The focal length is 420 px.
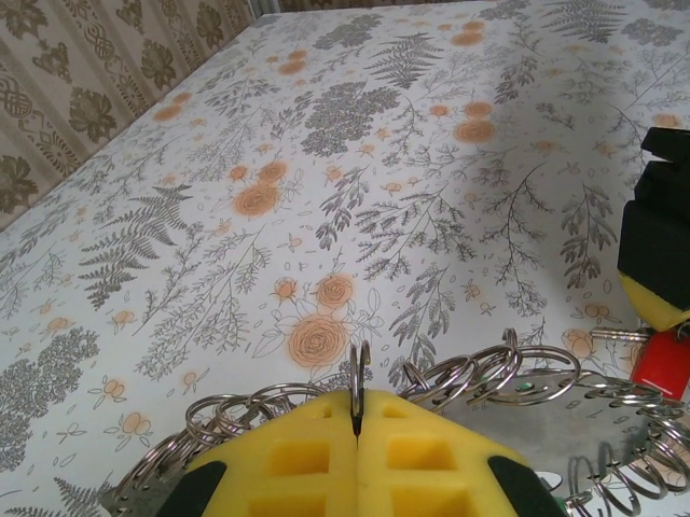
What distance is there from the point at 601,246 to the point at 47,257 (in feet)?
1.56

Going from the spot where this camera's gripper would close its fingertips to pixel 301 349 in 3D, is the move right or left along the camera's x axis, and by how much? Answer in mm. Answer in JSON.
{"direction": "left", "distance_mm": 33}

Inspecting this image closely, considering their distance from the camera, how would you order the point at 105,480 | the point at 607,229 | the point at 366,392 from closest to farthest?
the point at 366,392 → the point at 105,480 → the point at 607,229

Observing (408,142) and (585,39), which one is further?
(585,39)

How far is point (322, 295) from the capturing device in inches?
12.10

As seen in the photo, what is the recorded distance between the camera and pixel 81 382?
0.966 ft

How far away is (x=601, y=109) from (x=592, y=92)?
3.3 cm

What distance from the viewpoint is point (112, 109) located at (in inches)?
22.75

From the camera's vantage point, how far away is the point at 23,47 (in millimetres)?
470

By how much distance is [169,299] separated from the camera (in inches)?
13.08

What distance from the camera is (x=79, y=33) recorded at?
52.2cm

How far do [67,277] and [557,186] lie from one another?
1.410 ft

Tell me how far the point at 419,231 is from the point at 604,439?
0.699 ft

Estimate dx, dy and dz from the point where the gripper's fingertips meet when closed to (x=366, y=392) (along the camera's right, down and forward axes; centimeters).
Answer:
(0.2, -0.6, -0.5)

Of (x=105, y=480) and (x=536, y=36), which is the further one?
(x=536, y=36)

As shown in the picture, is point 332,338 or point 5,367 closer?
point 332,338

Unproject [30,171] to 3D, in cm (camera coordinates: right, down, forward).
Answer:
(-38.0, -10.5, 49.7)

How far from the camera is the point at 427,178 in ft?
1.23

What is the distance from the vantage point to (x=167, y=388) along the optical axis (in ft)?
0.91

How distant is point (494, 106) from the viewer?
43.0cm

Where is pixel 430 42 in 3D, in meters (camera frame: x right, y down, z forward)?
(0.110, -0.290, 0.558)

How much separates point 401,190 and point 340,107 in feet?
0.58

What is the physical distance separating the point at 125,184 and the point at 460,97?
14.95 inches

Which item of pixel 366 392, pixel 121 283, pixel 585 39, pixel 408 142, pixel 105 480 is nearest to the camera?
pixel 366 392

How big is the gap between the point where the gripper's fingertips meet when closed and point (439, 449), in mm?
27

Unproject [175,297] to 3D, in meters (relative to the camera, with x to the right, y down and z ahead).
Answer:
(-0.138, 0.031, 0.333)

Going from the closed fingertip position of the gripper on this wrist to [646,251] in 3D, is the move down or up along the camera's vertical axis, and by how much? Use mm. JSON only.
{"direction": "up", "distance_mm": 38}
